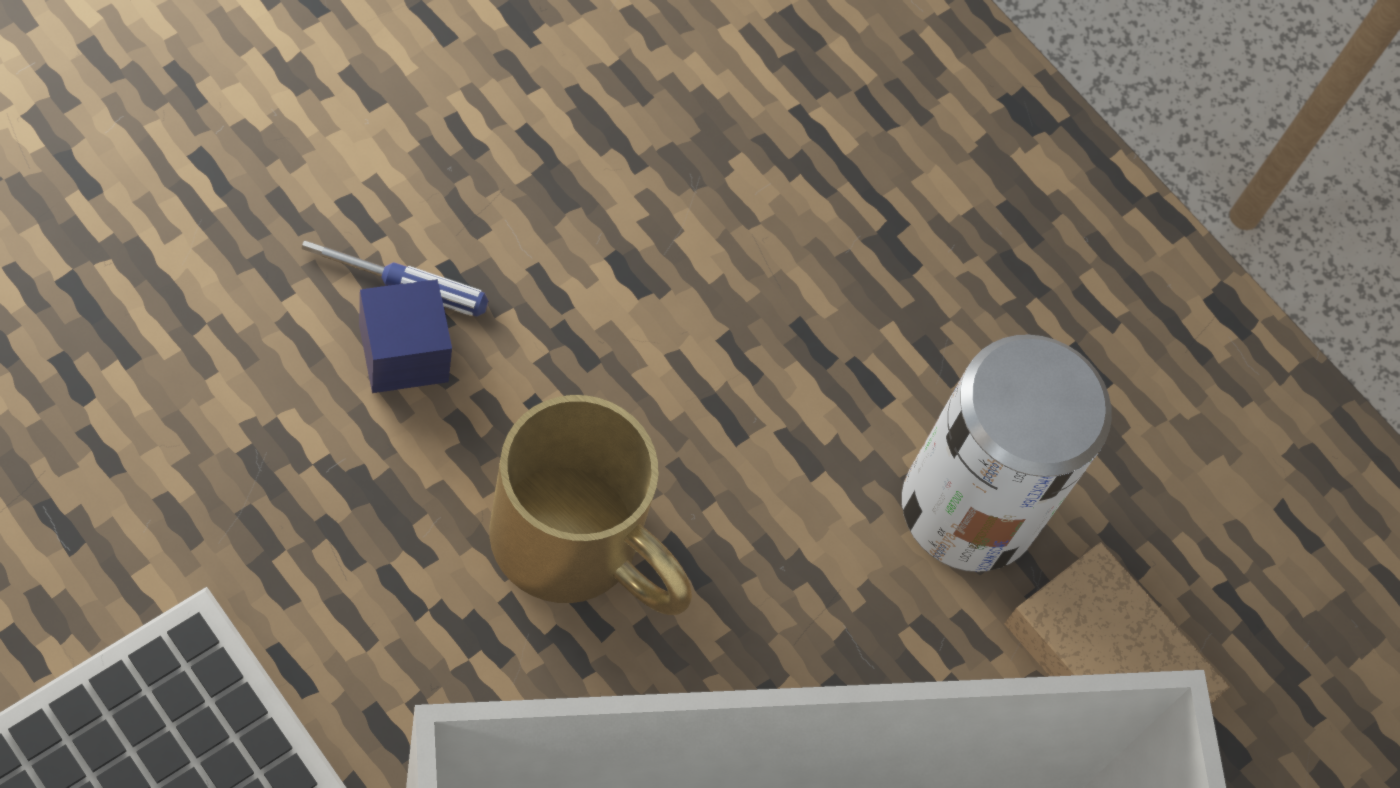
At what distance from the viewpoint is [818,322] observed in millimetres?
1127

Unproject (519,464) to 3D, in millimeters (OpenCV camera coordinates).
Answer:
(-81, 32, 1043)

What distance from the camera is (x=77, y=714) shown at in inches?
38.54

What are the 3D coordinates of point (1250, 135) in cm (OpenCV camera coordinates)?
(51.5, -24.2, 218.6)

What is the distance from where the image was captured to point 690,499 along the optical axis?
1079 mm

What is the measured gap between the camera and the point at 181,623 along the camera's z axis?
100.2cm

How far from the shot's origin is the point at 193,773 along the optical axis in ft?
3.200

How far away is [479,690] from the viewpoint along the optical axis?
1.026m

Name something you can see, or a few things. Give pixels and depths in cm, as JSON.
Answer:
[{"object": "mug", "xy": [581, 491], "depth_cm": 106.8}, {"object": "cube", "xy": [405, 335], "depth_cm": 105.4}]

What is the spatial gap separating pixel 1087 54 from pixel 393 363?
128.7 cm

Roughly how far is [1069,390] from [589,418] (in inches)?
8.18

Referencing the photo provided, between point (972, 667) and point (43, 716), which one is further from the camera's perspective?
point (972, 667)

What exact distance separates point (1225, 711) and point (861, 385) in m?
0.227

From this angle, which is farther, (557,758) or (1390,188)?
(1390,188)

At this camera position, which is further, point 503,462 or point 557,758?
point 503,462

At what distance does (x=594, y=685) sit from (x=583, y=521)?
0.251 feet

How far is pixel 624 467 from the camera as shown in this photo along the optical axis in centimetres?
104.3

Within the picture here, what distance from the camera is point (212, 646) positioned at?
1.001 m
